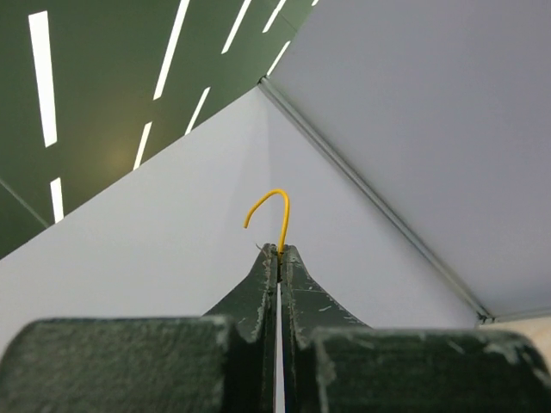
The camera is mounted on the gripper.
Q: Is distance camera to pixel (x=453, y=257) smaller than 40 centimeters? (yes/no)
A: no
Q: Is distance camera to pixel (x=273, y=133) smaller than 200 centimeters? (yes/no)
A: yes
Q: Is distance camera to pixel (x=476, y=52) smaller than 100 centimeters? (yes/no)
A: yes
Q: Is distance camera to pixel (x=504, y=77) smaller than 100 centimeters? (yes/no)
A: yes
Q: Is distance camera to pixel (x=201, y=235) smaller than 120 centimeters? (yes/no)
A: yes
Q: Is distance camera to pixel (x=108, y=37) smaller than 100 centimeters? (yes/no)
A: no
